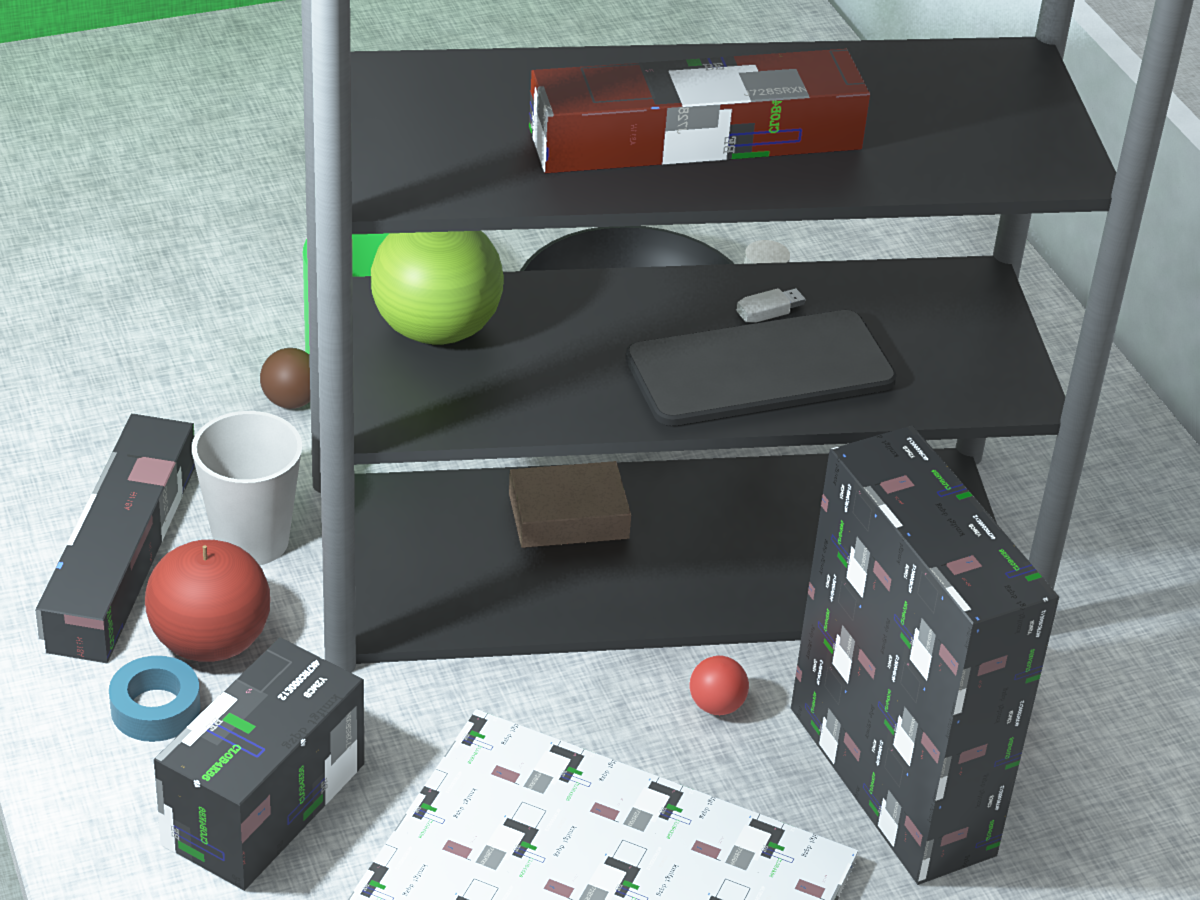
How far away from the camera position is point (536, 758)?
5.108ft

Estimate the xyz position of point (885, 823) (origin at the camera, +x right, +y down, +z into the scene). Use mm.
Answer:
(169, 221, 1531)

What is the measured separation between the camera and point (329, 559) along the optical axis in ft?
5.088

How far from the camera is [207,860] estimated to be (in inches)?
58.49

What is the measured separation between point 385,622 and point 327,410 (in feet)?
0.699

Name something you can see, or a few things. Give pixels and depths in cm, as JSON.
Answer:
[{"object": "cup", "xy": [249, 480], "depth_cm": 162.4}, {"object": "box", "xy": [260, 762], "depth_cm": 145.8}]

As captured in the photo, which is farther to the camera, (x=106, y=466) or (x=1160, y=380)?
(x=1160, y=380)

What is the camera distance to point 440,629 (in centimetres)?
163.8

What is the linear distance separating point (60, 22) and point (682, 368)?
0.813 meters

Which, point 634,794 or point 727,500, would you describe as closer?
point 634,794

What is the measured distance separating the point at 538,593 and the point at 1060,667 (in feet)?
1.106

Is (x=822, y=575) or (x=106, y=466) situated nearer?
(x=822, y=575)

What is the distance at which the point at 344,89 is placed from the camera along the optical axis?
133.4 centimetres

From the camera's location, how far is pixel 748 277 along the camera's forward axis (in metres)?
1.658

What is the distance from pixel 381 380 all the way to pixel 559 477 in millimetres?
200

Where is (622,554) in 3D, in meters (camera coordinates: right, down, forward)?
(0.015, 0.069, 1.700)

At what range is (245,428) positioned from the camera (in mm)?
1678

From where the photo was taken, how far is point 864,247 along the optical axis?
6.513 feet
